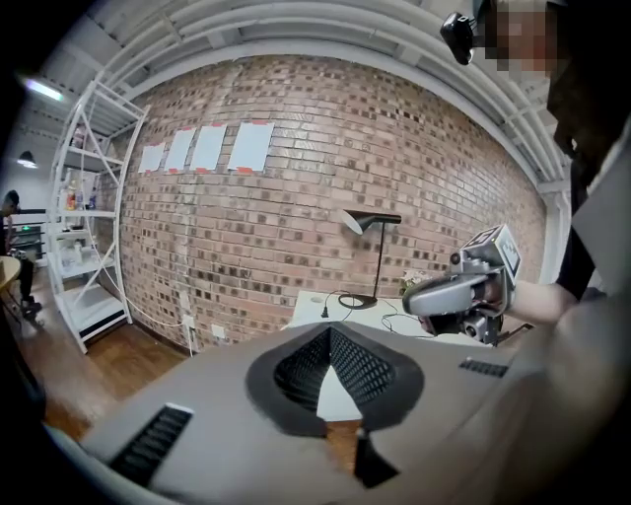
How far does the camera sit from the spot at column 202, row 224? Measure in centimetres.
approximately 68.6 centimetres
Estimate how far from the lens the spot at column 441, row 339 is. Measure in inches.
approximately 17.0 inches
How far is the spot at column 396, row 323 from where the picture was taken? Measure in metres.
approximately 0.556 metres
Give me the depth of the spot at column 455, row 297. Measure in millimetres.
approximately 120 millimetres
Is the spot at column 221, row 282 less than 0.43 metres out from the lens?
nope
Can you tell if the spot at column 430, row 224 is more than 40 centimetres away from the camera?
yep
